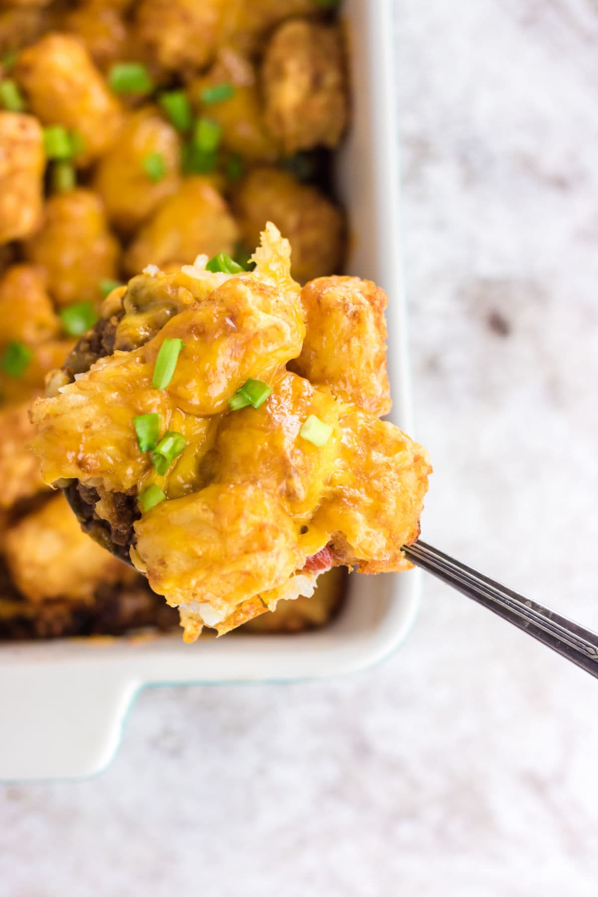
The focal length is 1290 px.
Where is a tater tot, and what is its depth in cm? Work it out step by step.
Pixel: (347, 340)
Opposite edges: (333, 277), (365, 410)
Span in the image = sqrt((365 - 333)**2 + (410 - 277)**2) = 137 px
Physical span ~ 3.0 cm
Depth = focal length * physical span / span in the image = 1290 * 3.0 / 137 = 28.2 cm
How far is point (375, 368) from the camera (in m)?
0.287
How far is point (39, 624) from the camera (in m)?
0.393
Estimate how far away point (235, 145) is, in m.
0.410
